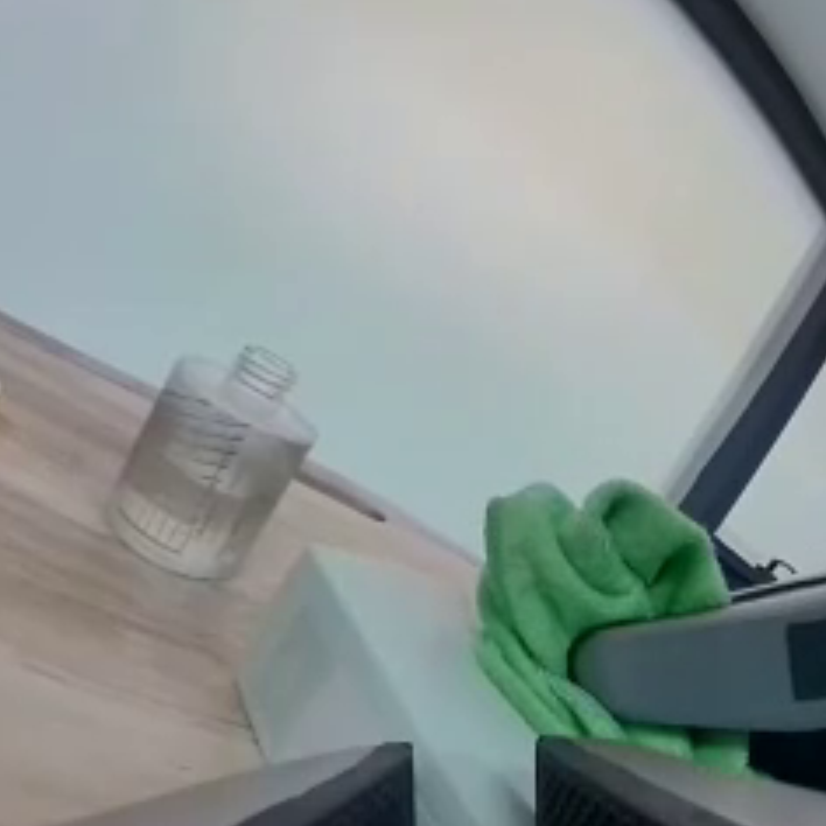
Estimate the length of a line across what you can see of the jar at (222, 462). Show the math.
Physical size ~ 5.9 cm
Opposite edges: (145, 424), (280, 492)
Apparent size = sqrt((280 - 145)**2 + (492 - 424)**2) = 151 px
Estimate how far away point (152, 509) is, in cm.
18.7
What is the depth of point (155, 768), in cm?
11.7
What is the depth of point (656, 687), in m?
0.131
